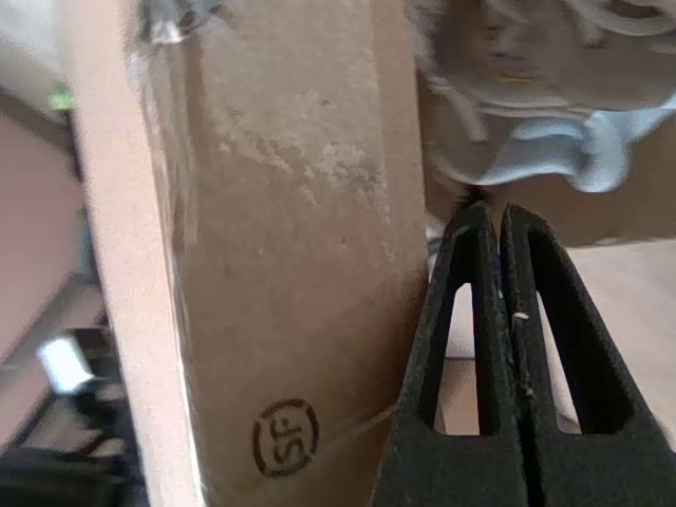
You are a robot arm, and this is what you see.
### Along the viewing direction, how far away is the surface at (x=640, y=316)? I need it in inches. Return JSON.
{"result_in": 27.4}

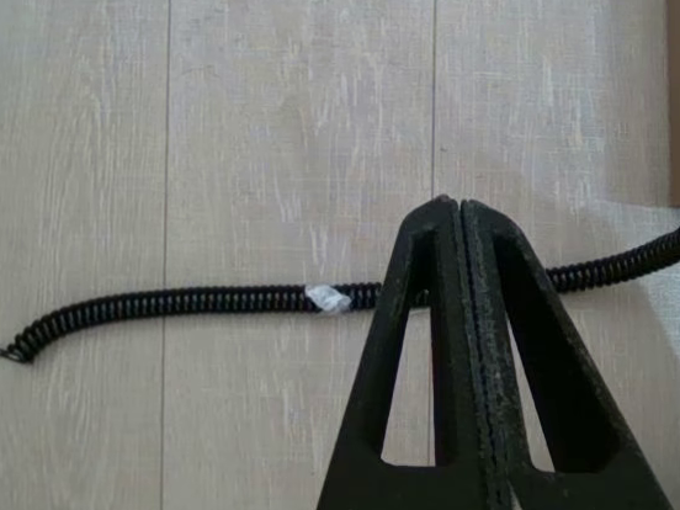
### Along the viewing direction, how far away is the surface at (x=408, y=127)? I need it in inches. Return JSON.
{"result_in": 24.8}

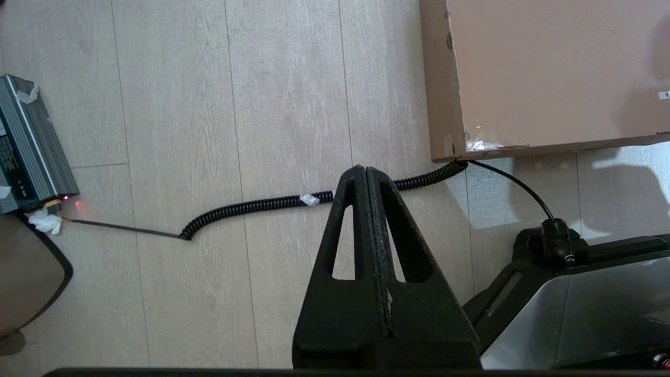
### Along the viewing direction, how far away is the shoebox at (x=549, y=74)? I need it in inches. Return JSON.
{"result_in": 18.8}

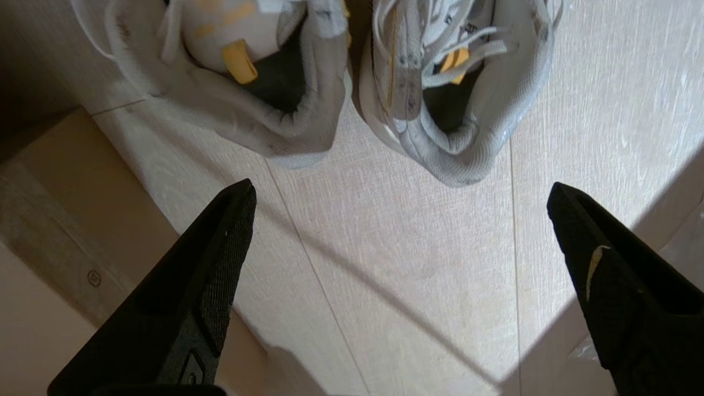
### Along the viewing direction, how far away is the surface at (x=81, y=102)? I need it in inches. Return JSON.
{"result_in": 12.0}

